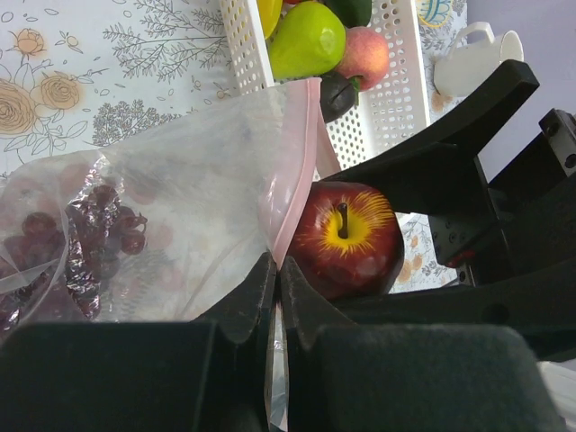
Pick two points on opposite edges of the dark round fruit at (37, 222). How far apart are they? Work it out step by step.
Actual size ≈ 1.8 cm
Edges: (34, 212), (41, 233)
Size in pixels = √((41 - 34)² + (233 - 212)²) = 22 px
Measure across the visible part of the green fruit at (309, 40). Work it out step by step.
Actual size ≈ 7.7 cm
Edges: (274, 40), (345, 40)
Size in pixels = 345 - 274 = 71 px
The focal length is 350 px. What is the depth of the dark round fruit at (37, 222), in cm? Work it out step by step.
Distance = focal length × actual size / size in pixels = 350 × 1.8 / 22 = 28.6 cm
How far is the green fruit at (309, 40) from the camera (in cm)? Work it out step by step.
Distance = focal length × actual size / size in pixels = 350 × 7.7 / 71 = 38.0 cm
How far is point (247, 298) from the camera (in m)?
0.09
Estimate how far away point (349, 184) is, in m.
0.19
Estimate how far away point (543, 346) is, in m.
0.12
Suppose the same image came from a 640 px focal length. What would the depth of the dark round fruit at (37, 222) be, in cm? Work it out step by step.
Distance = focal length × actual size / size in pixels = 640 × 1.8 / 22 = 52.4 cm
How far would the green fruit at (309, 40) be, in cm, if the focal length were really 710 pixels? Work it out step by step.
Distance = focal length × actual size / size in pixels = 710 × 7.7 / 71 = 77.0 cm
